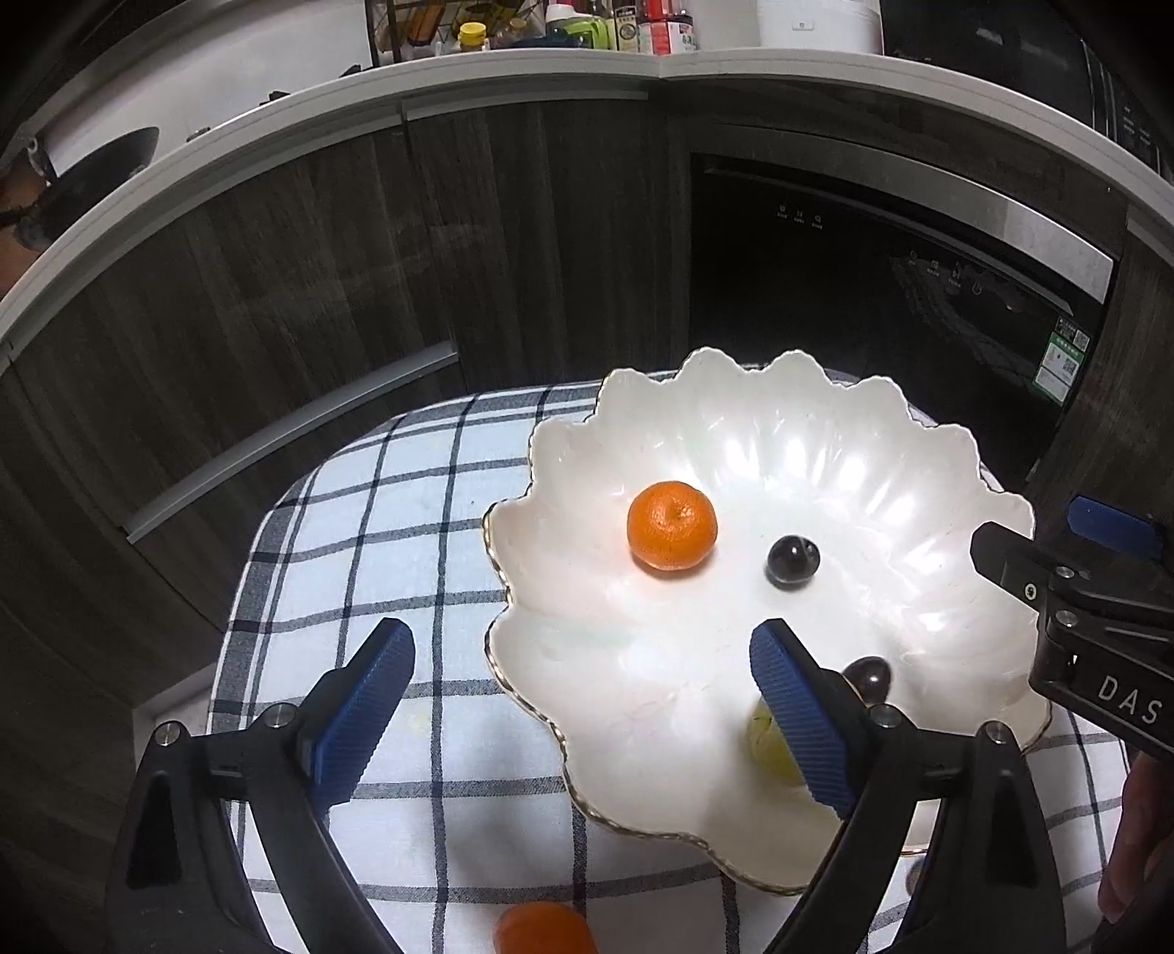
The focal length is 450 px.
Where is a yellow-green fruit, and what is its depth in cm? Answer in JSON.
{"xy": [771, 744], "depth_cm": 14.3}
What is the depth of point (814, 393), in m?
0.258
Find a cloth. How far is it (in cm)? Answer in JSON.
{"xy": [382, 529], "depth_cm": 27.9}
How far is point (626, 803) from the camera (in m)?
0.120
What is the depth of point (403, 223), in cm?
43.7
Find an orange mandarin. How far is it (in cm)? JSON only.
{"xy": [672, 525], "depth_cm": 21.6}
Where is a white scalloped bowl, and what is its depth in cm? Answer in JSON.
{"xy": [902, 470], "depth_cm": 23.0}
